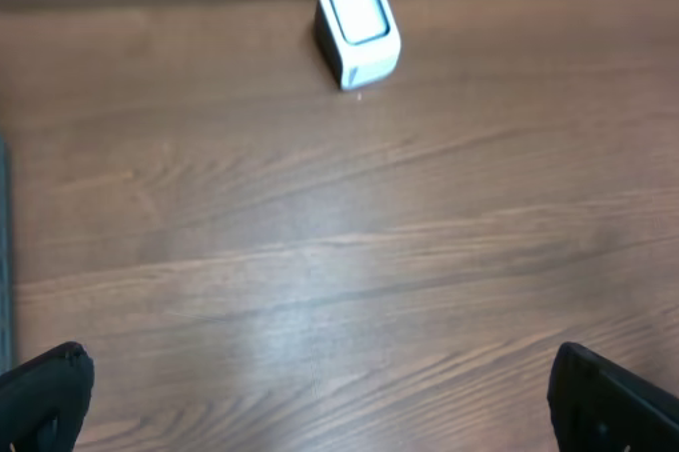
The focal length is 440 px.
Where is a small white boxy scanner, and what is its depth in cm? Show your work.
Position in the image: (356, 32)
Edge pixels: (318, 41), (391, 15)
Size in pixels = √((391 − 318)² + (41 − 15)²) = 77 px
Real size ≈ 10.3 cm
Distance = focal length × real size ÷ size in pixels = 440 × 10.3 ÷ 77 = 58.9 cm
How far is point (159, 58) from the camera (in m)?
0.591
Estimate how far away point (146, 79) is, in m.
0.578
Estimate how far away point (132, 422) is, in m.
0.452
